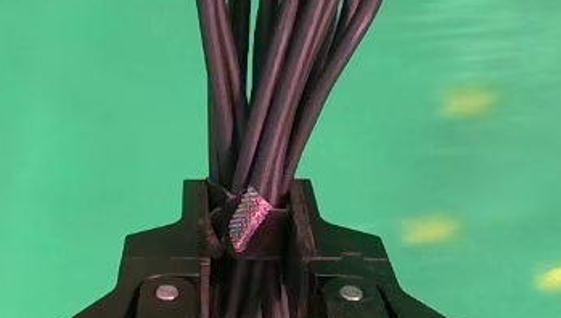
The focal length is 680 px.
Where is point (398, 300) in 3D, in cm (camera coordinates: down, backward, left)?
(2.5, -12.1, -2.0)

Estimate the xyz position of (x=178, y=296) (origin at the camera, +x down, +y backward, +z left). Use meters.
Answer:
(0.023, -0.113, 0.017)

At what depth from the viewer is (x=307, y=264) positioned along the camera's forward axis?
131 millimetres

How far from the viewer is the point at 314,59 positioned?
0.14m

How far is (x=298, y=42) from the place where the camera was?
140 mm

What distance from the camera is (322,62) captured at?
149 millimetres

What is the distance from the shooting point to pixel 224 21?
144mm

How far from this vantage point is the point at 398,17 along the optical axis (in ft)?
0.90

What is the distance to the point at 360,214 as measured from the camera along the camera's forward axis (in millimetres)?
300

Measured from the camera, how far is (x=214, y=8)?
14.3 centimetres

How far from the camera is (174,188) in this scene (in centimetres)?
26.8

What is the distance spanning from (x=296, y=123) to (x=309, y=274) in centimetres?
3.6

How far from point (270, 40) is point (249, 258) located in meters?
0.05

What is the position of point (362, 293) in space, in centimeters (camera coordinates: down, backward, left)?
(2.3, -12.0, -1.4)
